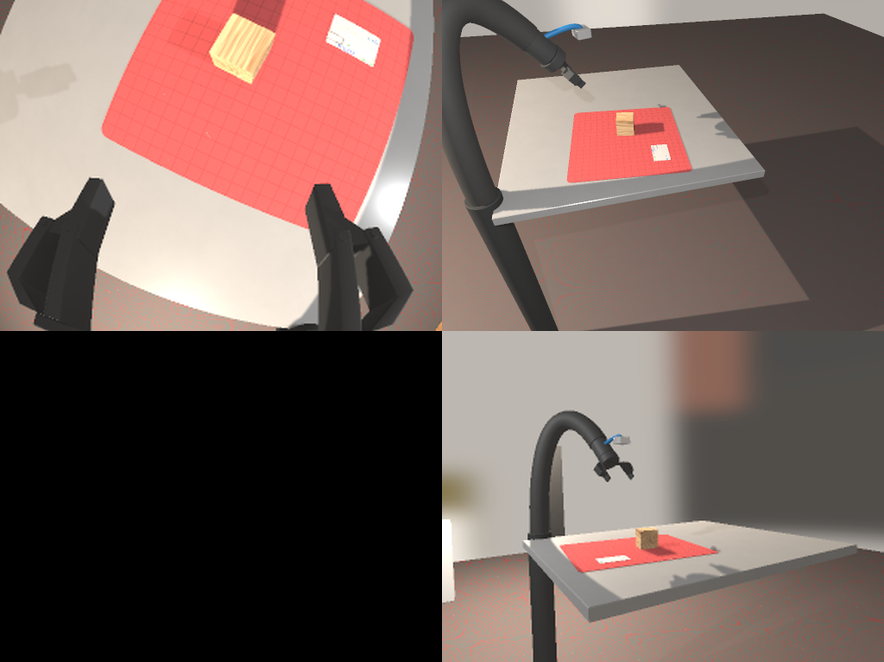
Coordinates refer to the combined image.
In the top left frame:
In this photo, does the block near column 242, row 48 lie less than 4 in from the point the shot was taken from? No
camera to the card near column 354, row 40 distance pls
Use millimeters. Roughly 304 mm
